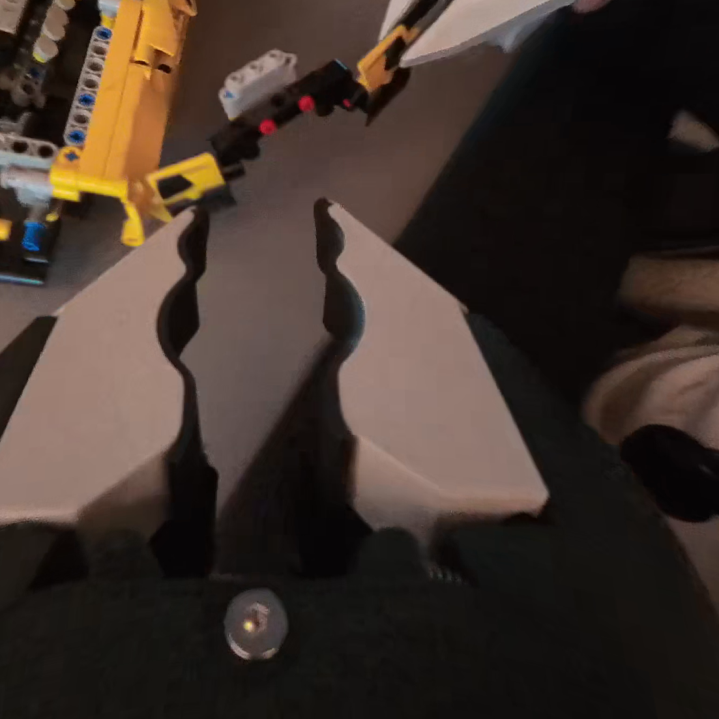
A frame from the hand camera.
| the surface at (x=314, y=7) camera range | 264 millimetres |
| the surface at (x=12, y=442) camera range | 67 millimetres |
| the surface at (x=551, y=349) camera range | 243 millimetres |
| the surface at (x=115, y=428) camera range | 71 millimetres |
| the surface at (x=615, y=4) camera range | 290 millimetres |
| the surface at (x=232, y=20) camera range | 239 millimetres |
